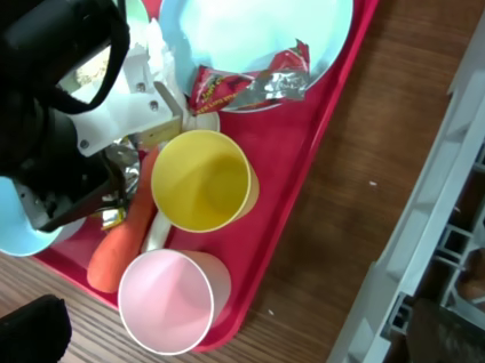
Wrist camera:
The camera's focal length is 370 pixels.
Q: Would the light blue bowl at (17,241) get closer to the centre if the camera's view shifted left?
(A) yes
(B) no
A: (A) yes
Q: Where would you grab the light blue bowl at (17,241), its right or left side, to pull it in toward the middle of the image?
(A) right
(B) left
A: (A) right
